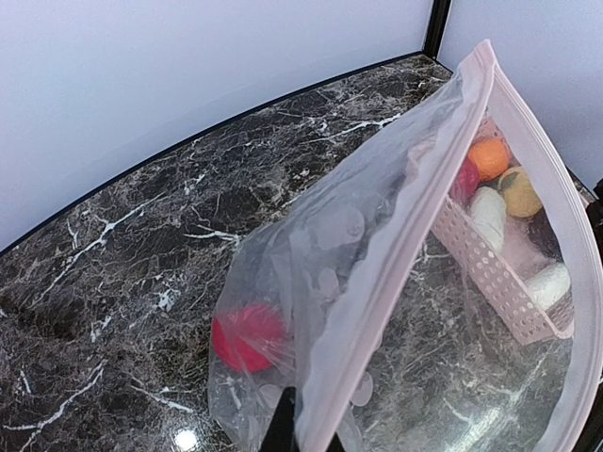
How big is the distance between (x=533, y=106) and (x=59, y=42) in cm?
85.7

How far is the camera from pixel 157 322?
36.4cm

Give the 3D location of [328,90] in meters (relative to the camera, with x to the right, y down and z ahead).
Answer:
(0.066, -0.258, 0.574)

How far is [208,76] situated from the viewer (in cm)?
48.5

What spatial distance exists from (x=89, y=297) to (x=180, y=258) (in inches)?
5.83

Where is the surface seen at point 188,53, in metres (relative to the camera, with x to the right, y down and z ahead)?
(-0.162, -0.269, 0.434)

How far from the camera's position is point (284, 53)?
527mm

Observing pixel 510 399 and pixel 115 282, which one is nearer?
pixel 510 399

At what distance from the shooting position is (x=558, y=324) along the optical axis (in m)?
0.27

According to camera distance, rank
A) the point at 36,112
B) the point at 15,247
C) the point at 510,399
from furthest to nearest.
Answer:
1. the point at 15,247
2. the point at 36,112
3. the point at 510,399

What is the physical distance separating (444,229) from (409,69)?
1.381 ft

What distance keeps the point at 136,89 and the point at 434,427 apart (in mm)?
604

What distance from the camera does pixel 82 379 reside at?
1.059 feet

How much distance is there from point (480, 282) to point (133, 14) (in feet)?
1.89

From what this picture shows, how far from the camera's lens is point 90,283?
0.39m

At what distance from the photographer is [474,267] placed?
35.6cm

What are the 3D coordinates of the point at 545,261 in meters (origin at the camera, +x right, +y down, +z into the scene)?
(0.356, 0.048, 0.361)

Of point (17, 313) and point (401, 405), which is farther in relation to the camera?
point (17, 313)

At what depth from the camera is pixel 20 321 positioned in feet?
1.18

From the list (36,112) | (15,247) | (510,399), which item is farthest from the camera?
(15,247)

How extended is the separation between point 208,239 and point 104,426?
28.3cm

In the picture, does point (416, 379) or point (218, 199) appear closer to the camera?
point (416, 379)

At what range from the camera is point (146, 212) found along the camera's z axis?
44.9cm
